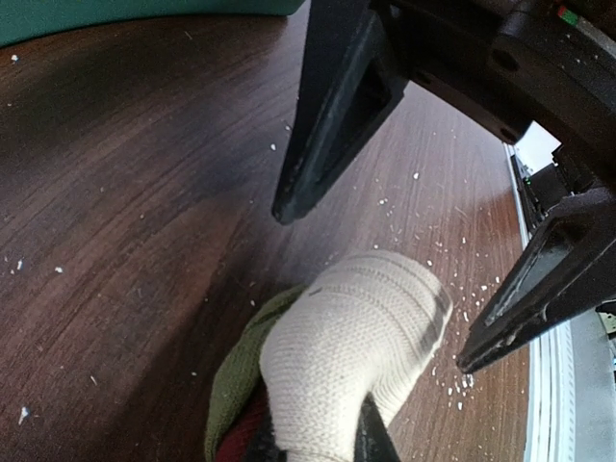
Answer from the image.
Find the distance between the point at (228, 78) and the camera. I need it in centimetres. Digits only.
15.0
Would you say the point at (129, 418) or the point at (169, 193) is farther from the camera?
point at (169, 193)
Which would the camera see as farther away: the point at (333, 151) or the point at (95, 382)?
point at (333, 151)
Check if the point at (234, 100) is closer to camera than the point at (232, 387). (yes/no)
no
